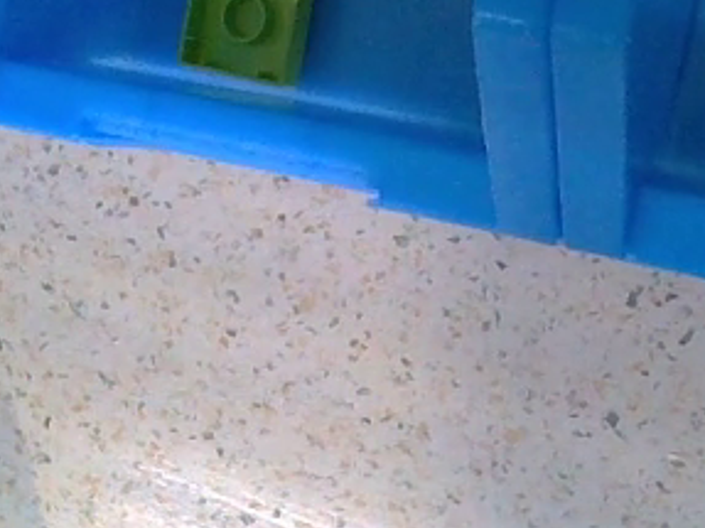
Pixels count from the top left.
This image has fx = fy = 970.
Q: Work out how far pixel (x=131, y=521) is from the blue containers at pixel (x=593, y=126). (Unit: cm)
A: roughly 20.9 centimeters
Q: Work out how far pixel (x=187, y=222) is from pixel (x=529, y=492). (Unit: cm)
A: roughly 12.1 centimeters
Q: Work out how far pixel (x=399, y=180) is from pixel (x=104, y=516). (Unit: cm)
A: roughly 16.4 centimeters
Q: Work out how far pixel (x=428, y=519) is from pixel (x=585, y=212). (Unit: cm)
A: roughly 12.3 centimeters
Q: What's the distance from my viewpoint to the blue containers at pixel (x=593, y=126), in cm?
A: roughly 14.5 centimeters
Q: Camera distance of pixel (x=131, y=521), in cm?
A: roughly 29.8 centimeters
